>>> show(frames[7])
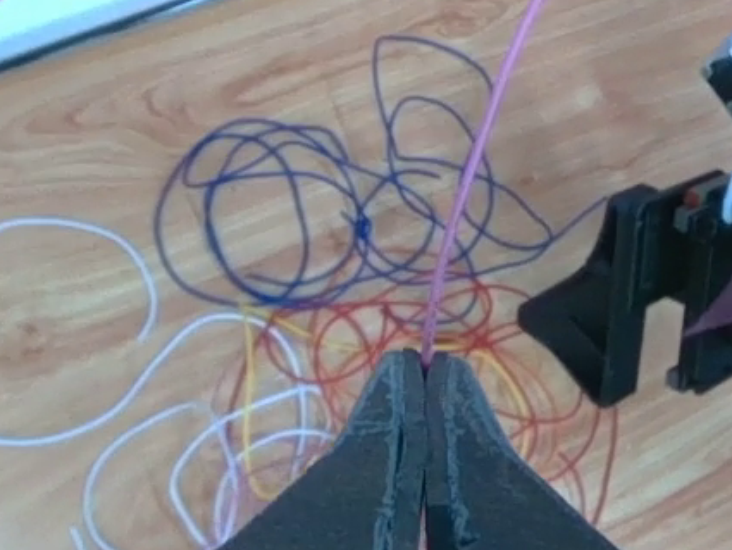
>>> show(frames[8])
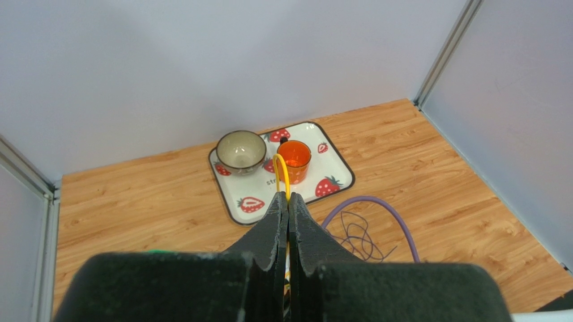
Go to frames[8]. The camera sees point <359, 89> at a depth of 92.8 centimeters.
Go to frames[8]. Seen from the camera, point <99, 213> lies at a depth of 68.9 centimeters.
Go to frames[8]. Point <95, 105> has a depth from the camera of 62.9 centimeters.
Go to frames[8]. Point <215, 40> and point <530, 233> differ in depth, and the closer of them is point <215, 40>.
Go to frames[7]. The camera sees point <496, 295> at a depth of 61.3 centimeters.
